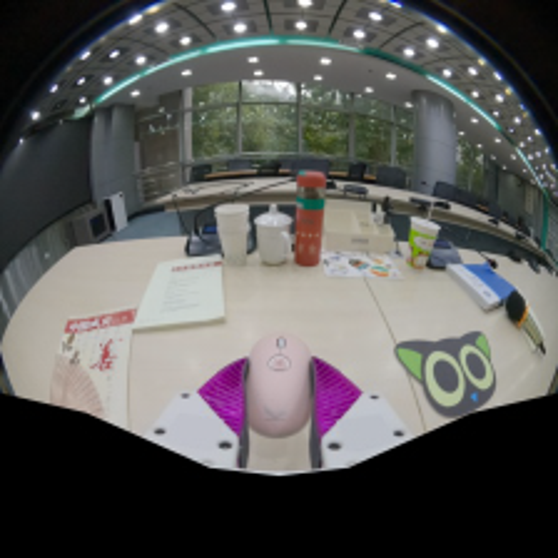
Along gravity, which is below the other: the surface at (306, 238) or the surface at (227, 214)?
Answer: The surface at (306, 238).
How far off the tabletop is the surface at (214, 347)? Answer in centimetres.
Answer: 0.0cm.
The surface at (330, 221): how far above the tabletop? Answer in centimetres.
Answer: 7.0cm.
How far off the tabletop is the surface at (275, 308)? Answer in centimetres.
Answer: 0.0cm.
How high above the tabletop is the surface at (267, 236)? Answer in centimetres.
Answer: 7.9cm.
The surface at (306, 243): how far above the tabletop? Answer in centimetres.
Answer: 6.1cm.
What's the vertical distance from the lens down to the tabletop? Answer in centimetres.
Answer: 25.8cm.
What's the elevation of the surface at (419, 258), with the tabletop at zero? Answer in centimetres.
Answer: 4.1cm.
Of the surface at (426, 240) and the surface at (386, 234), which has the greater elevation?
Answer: The surface at (426, 240).
